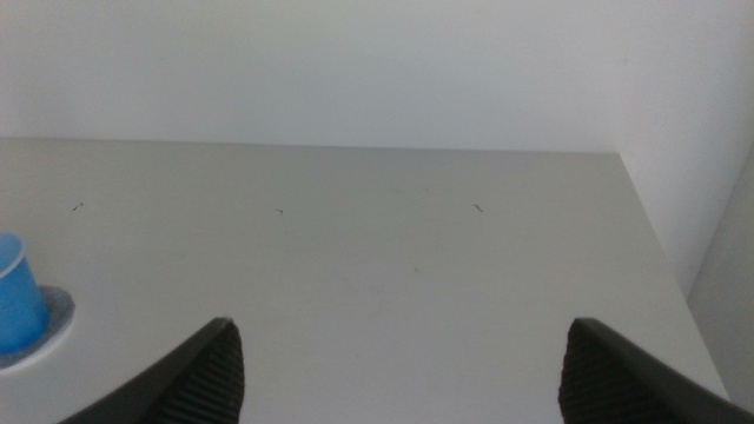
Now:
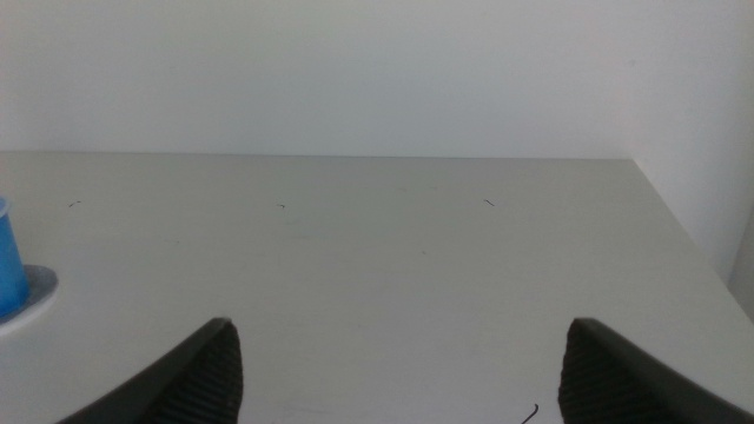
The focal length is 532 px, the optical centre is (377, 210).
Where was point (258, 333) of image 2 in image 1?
[266, 360]
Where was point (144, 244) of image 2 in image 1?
[151, 258]
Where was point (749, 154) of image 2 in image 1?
[731, 149]
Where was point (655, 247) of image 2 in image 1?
[632, 262]
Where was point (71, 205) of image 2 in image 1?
[75, 212]
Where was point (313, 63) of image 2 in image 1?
[306, 60]
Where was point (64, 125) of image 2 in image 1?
[57, 117]
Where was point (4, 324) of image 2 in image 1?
[30, 355]
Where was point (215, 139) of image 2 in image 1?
[209, 131]
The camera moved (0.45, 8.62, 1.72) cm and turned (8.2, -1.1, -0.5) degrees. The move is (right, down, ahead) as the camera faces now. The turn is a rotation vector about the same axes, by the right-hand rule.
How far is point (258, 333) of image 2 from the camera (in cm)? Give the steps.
Same point in image 1: (266, 360)
Lens distortion: small
With the camera's turn undone = (266, 360) rotated by (-8.2, 1.1, 0.5) degrees = (269, 444)
Shift in y = 444 − 333 = 111 px
Pixels from centre = 444 − 210 = 234 px
Depth = (focal length × move down − pixels from centre × move ahead) ÷ shift = (532 × 8.62 − 234 × 1.72) ÷ 111 = (4585.84 − 402.48) ÷ 111 = 4183.36 ÷ 111 = 37.7 cm
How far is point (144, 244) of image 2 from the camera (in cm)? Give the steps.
Same point in image 1: (151, 258)
Lens distortion: small
With the camera's turn undone = (151, 258) rotated by (-8.2, 1.1, 0.5) degrees = (157, 334)
Shift in y = 334 − 244 = 90 px
Pixels from centre = 334 − 210 = 124 px
Depth = (focal length × move down − pixels from centre × move ahead) ÷ shift = (532 × 8.62 − 124 × 1.72) ÷ 90 = (4585.84 − 213.28) ÷ 90 = 4372.56 ÷ 90 = 48.6 cm
